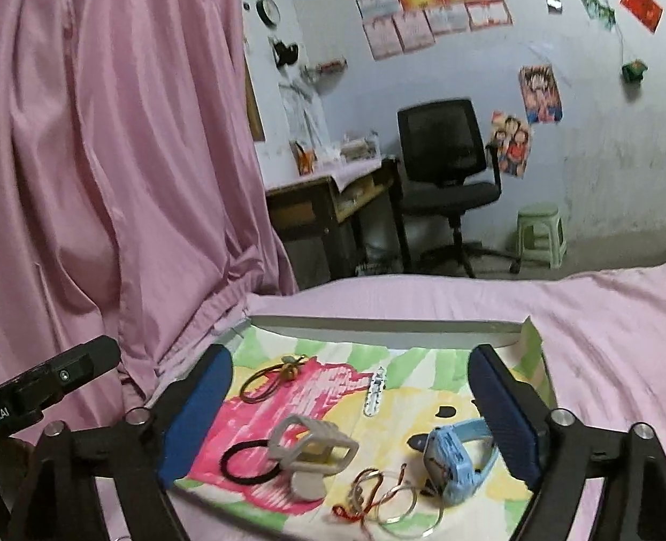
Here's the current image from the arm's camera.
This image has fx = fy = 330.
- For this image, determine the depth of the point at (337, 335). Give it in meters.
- About 0.384m.
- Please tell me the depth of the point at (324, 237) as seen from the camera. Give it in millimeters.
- About 1018mm.
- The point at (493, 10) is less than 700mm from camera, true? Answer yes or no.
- No.
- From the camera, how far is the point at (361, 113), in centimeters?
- About 190.5cm.
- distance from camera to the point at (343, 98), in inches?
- About 75.0in.
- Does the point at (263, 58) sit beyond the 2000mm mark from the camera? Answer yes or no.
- No.
